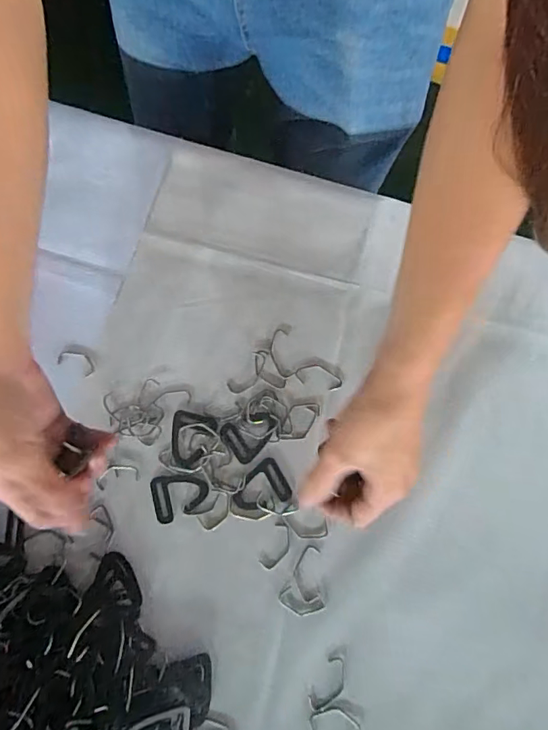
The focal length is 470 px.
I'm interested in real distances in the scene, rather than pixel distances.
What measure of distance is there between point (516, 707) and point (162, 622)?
26.8 centimetres

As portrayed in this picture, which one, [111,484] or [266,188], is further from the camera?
[266,188]

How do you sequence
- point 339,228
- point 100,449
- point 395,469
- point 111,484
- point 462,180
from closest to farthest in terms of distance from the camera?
point 462,180 → point 395,469 → point 100,449 → point 111,484 → point 339,228

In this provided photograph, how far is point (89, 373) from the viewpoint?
0.40 meters

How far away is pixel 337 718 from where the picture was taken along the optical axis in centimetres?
33.9

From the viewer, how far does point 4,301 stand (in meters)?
0.27

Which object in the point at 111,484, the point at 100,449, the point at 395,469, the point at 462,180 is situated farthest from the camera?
the point at 111,484

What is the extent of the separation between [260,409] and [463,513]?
18.2cm

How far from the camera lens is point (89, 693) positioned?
321mm

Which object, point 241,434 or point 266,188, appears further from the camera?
point 266,188

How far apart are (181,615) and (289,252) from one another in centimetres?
30.9

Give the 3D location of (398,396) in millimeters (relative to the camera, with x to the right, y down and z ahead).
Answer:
(73, 18, 278)

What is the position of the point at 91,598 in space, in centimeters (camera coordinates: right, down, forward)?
(-13.4, 17.2, 34.8)

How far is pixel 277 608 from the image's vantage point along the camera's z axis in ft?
1.16

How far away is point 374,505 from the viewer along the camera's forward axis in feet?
1.01

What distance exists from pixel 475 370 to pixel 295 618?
0.24 m

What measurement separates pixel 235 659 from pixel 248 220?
0.36 meters

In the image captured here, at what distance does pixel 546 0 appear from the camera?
0.15 meters

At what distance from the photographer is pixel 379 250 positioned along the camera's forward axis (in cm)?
42.3

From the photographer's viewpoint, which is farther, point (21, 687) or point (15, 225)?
point (21, 687)

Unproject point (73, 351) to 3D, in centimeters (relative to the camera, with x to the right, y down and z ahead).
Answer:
(-16.8, -1.2, 39.7)

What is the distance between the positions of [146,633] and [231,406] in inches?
7.03

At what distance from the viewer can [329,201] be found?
430 millimetres
